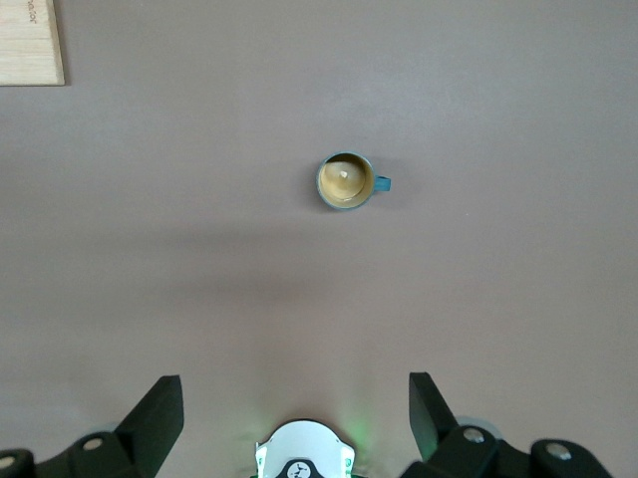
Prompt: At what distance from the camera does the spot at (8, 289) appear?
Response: It's roughly 27.0 inches from the lens.

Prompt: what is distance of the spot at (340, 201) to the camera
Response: Looks like 24.2 inches.

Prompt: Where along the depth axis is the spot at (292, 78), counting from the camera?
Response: Around 23.5 inches.

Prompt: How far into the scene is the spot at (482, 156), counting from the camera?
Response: I'd say 24.0 inches.

